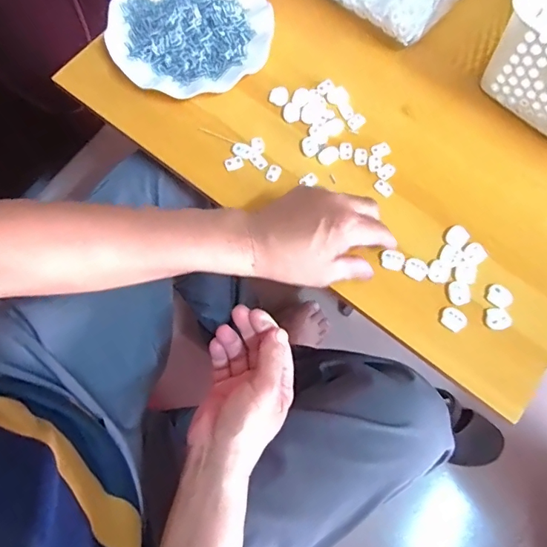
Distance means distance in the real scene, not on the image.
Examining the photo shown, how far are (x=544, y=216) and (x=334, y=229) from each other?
0.825ft

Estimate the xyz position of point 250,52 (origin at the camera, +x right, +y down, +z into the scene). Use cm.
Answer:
(-2.6, -24.7, 48.9)

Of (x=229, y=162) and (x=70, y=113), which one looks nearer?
(x=229, y=162)

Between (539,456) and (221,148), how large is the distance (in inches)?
34.75

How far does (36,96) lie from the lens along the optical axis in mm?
872

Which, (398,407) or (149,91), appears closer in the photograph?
(398,407)

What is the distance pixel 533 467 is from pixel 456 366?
68.1cm

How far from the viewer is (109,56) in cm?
48.8

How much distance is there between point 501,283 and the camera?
0.438m

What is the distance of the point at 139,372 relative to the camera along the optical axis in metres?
0.519

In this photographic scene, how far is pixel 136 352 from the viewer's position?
0.521 metres

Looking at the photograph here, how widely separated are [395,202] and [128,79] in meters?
0.320

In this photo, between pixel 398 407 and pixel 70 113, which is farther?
pixel 70 113

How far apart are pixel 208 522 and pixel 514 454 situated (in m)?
0.843

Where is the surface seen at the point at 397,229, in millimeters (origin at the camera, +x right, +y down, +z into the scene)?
(126, -45, 452)

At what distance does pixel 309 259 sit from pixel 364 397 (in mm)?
145

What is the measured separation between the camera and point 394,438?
390 millimetres

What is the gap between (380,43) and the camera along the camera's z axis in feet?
1.681

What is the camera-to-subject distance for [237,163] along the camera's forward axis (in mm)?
470

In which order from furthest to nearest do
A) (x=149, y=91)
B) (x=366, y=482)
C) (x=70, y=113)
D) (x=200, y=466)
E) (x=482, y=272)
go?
(x=70, y=113), (x=149, y=91), (x=482, y=272), (x=366, y=482), (x=200, y=466)

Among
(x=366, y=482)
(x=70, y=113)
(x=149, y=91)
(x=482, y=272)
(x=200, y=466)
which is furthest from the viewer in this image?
(x=70, y=113)

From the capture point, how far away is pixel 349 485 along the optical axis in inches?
15.59

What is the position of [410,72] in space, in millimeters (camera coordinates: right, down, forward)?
(156, -228, 499)
